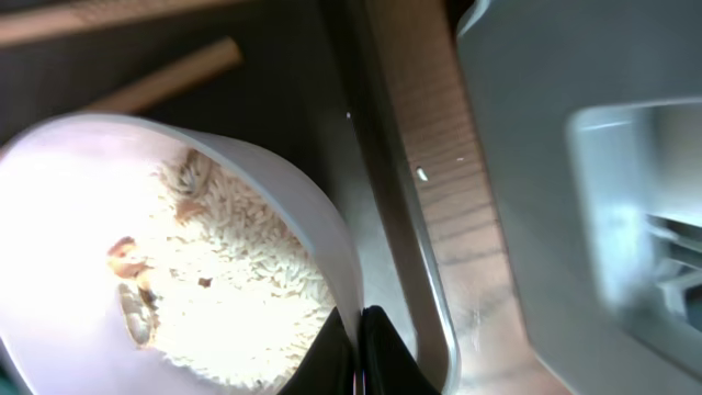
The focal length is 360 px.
Operator: Determine whether the point at <216, 202> or the point at <440, 117> is closer to the camera. Tell me briefly.
Robot: The point at <216, 202>, I think.
Operator: Determine whether the point at <135, 38> or the point at <575, 217> is closer to the camera. Tell me briefly.
Robot: The point at <575, 217>, I think.
Operator: Give me the range from the camera to the point at <255, 325>. Use metres. Round it. Tell me briefly.
Robot: That's 0.13 m.
